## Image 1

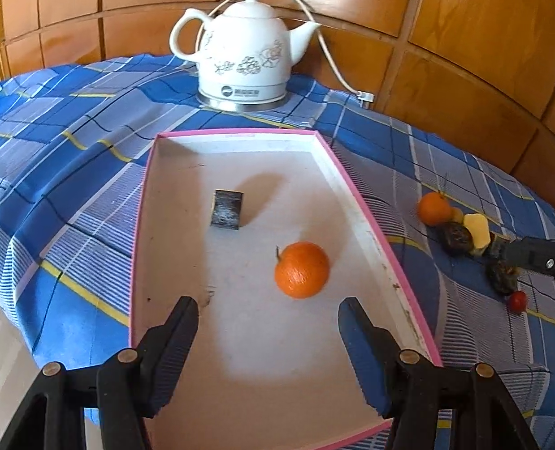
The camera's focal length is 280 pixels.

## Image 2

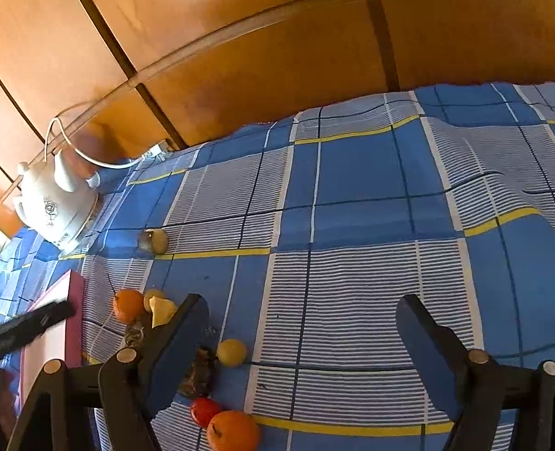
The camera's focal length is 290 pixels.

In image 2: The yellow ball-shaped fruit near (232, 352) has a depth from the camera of 8.3 inches.
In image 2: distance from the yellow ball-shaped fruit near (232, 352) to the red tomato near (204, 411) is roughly 2.2 inches
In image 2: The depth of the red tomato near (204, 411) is 7.2 inches.
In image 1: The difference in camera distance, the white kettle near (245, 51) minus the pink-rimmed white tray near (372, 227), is 4.1 inches.
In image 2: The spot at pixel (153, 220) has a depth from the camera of 15.2 inches.
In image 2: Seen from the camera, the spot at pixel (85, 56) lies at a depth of 13.8 inches.
